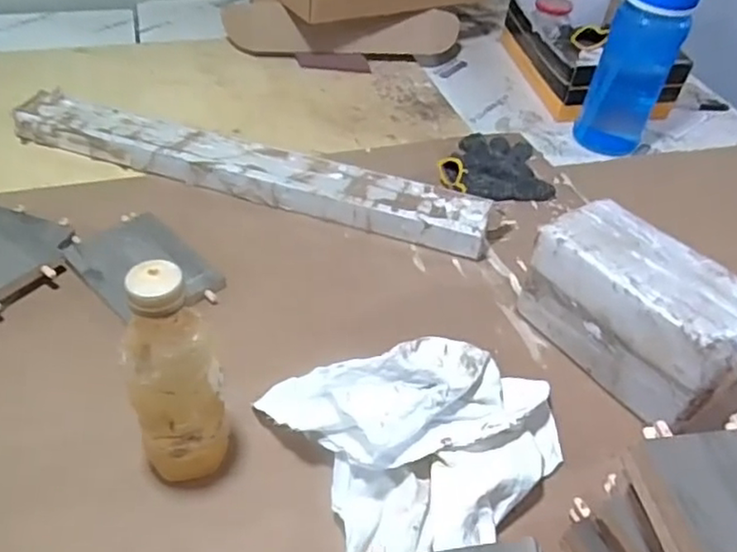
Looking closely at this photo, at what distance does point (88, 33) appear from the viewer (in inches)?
46.98

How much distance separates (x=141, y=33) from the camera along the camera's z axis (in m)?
1.214

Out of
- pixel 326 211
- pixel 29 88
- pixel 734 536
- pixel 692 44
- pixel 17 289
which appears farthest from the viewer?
pixel 692 44

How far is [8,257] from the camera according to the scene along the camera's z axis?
2.230ft

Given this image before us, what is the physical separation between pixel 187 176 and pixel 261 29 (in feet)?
1.405

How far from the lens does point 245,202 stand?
0.838 metres

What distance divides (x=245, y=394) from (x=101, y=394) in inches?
5.34

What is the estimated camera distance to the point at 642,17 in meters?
0.947

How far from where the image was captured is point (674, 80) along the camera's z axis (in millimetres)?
1109

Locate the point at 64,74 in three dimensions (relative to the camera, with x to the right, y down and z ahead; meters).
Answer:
(-0.480, -0.318, 0.987)

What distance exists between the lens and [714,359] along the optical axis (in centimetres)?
56.5

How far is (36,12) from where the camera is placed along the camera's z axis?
120.6cm

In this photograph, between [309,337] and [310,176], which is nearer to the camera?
[309,337]

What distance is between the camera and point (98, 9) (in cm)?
128.9

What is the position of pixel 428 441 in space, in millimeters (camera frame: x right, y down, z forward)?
(51, 142, 556)

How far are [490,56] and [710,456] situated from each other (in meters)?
0.995

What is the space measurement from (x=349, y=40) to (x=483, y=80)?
0.258m

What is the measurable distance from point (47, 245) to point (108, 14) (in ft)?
2.460

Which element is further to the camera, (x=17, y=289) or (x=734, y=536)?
(x=17, y=289)

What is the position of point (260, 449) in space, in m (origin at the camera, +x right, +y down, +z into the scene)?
(-0.098, 0.158, 0.579)

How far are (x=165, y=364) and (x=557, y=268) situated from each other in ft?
1.328

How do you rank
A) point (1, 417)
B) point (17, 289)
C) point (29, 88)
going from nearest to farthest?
point (1, 417) → point (17, 289) → point (29, 88)

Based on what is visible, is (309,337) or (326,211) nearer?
(309,337)
